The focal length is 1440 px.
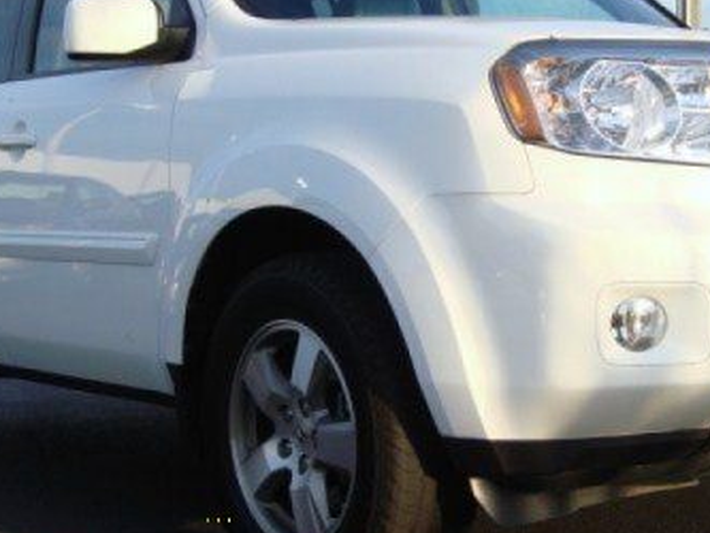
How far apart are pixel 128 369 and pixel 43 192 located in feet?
2.18

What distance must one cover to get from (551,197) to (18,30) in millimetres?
2593

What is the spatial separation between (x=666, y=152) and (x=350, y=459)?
104cm

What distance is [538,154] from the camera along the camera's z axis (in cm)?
303

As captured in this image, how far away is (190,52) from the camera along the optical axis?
4007mm

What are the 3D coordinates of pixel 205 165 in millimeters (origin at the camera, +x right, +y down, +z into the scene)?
(-387, -264, 3801)

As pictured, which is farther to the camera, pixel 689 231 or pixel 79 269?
pixel 79 269

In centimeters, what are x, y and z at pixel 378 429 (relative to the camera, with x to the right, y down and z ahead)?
(5, 37, 328)

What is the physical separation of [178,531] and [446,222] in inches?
73.2

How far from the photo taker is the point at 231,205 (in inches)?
145

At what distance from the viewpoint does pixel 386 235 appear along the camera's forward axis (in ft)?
10.5

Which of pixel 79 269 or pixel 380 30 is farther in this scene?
pixel 79 269

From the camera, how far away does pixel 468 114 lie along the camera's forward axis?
10.2ft

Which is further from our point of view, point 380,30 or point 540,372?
point 380,30

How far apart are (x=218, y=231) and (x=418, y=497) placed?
907 millimetres

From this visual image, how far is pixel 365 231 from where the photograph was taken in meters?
3.25

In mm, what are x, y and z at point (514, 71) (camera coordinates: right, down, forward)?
(346, -422, 3109)

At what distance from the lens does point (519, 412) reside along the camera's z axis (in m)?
3.02

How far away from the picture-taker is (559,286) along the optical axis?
2949 mm

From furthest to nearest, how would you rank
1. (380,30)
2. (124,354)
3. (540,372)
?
(124,354)
(380,30)
(540,372)

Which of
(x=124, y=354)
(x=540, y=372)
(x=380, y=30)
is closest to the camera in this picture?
(x=540, y=372)

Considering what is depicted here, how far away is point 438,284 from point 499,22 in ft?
2.50

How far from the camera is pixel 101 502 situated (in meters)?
5.05
